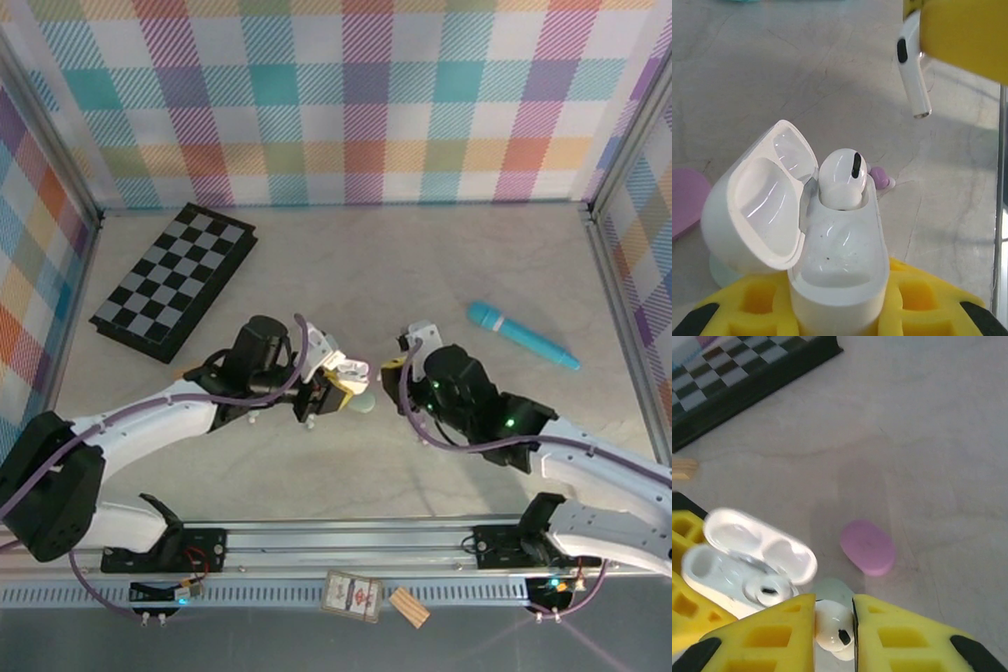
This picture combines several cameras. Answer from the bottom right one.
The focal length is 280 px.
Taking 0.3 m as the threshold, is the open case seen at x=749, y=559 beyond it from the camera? no
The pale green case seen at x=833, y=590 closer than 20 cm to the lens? no
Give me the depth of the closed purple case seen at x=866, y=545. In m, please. about 0.265 m
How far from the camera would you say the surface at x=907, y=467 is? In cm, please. about 33.8 cm
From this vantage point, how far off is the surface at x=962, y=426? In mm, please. about 357 mm
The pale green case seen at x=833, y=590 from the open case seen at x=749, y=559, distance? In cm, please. about 12.6 cm
